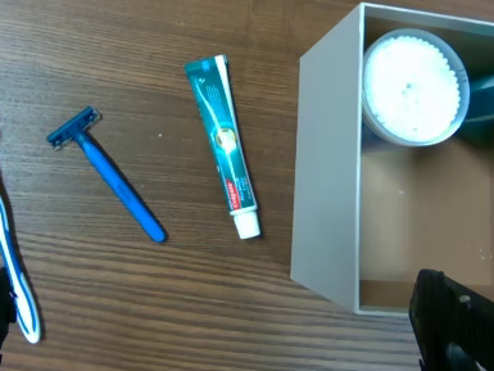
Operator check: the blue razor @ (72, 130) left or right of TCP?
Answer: left
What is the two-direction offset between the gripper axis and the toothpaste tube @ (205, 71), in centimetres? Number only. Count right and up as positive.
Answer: -0.6, -2.3
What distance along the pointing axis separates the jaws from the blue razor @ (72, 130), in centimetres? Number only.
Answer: 20.7
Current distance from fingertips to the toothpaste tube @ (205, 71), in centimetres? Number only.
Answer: 25.2
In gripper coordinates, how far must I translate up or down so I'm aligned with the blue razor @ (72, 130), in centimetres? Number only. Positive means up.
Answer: -5.4
